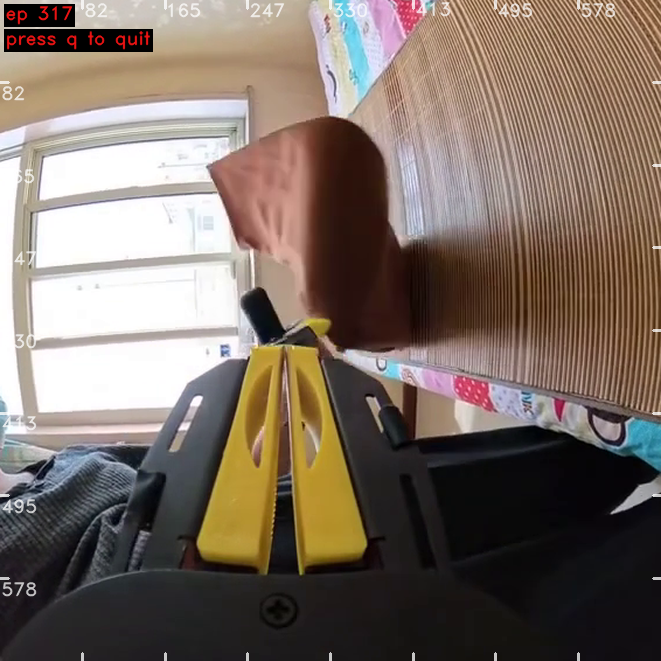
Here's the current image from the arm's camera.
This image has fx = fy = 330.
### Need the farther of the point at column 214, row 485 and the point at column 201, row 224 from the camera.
The point at column 201, row 224.

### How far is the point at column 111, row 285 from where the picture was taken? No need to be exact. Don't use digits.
One hundred sixty centimetres.

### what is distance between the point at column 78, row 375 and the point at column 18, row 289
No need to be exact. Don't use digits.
Sixty-seven centimetres.

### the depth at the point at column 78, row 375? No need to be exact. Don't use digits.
One hundred fifty-four centimetres.

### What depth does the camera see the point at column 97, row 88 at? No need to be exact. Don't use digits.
One hundred thirty centimetres.

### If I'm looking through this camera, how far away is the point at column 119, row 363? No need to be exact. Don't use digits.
One hundred sixty-three centimetres.

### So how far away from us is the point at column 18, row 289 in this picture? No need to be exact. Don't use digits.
One hundred thirty-six centimetres.

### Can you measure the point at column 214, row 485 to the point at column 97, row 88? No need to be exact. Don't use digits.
Two hundred thirty-two centimetres.

